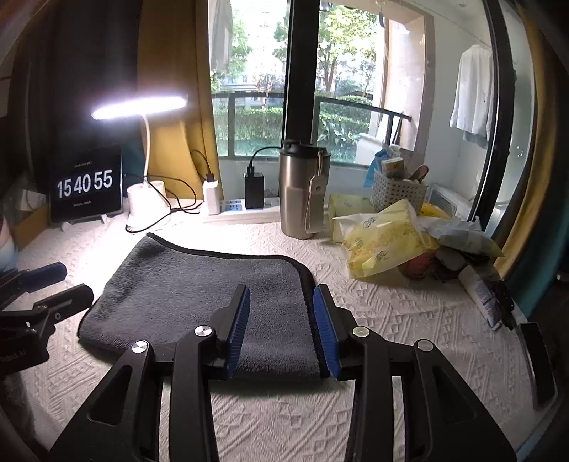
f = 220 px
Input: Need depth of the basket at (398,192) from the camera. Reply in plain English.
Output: The basket at (398,192) sits about 0.379 m away.
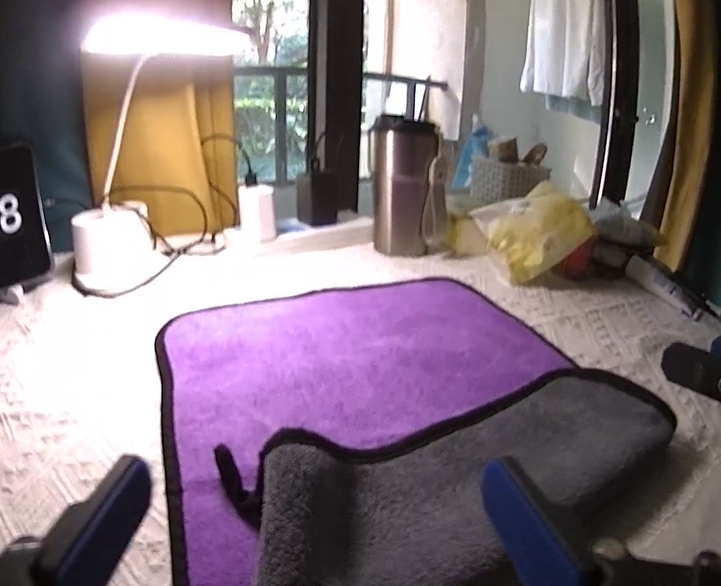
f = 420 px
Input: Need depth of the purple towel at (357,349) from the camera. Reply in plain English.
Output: The purple towel at (357,349) sits about 0.301 m away.
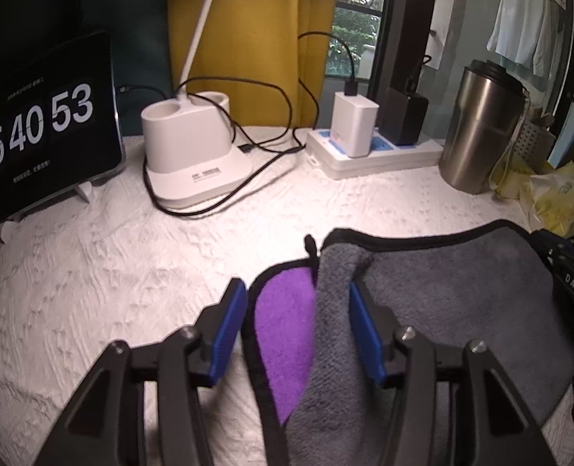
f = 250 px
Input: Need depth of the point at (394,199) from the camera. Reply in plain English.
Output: The point at (394,199) sits about 0.233 m away.
